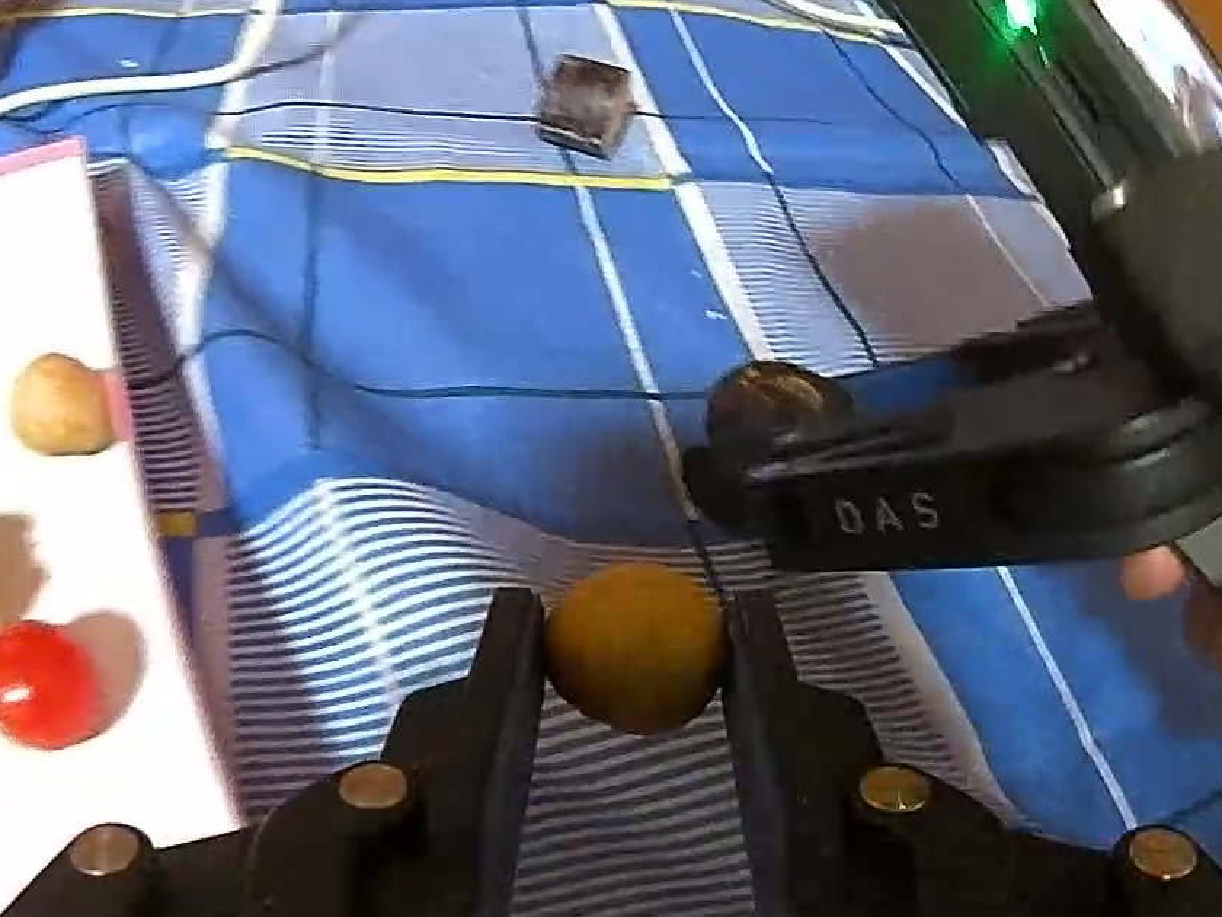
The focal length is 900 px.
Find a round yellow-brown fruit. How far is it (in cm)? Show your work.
Location: (637, 629)
Endpoints: (612, 725), (656, 565)
Size in pixels = √((656 − 612)² + (725 − 565)²) = 166 px
True size ≈ 2.2 cm
Depth = focal length × true size / size in pixels = 900 × 2.2 / 166 = 11.9 cm
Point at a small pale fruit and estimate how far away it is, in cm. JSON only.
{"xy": [56, 399], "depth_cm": 18.1}
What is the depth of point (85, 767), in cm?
14.2
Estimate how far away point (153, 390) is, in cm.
21.5
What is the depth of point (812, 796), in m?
0.078
